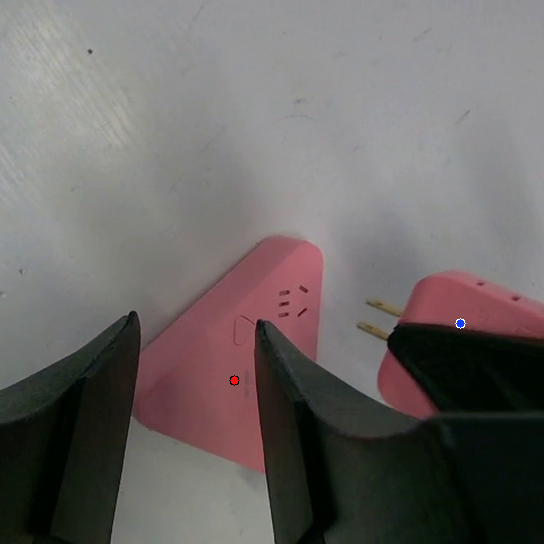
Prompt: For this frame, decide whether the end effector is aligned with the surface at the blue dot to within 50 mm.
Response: no

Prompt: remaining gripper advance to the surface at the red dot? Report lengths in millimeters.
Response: roughly 25 mm

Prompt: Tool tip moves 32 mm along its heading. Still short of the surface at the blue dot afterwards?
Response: no

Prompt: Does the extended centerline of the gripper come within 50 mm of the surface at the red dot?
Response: no

